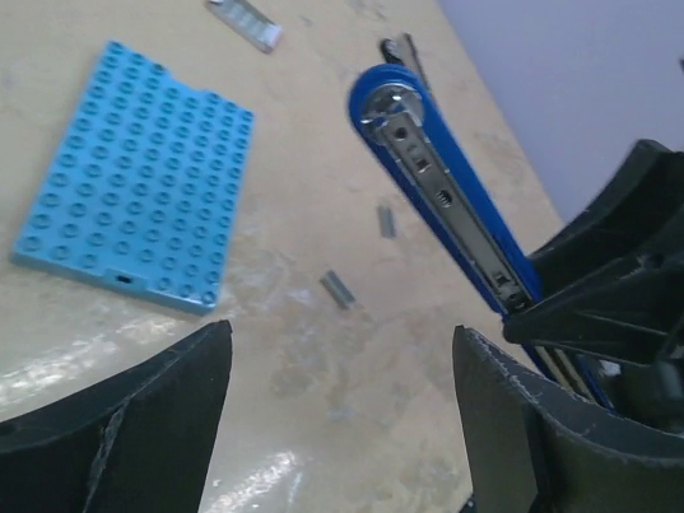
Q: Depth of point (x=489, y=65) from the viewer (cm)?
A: ~82.1 cm
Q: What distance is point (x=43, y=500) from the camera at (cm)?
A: ~6.3 cm
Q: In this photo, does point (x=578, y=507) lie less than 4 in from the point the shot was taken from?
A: Yes
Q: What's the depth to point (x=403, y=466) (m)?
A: ~0.427 m
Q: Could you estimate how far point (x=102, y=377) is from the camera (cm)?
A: ~31.7 cm
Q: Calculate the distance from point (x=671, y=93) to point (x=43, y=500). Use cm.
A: ~81.9 cm
